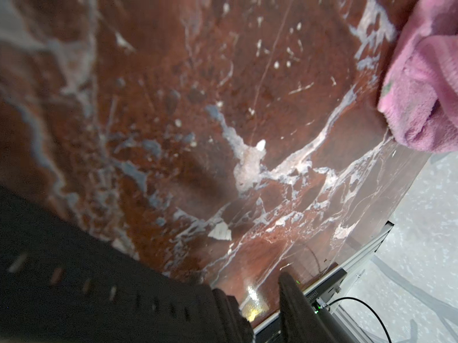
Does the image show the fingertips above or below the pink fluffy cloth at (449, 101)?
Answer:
In the image, the fingertips are below the pink fluffy cloth at (449, 101).
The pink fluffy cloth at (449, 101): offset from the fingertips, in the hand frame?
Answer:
Approximately 11.6 cm right, 7.2 cm up and 5.1 cm forward.
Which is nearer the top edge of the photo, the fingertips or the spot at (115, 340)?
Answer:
The fingertips are nearer the top of the photo than the spot at (115, 340).
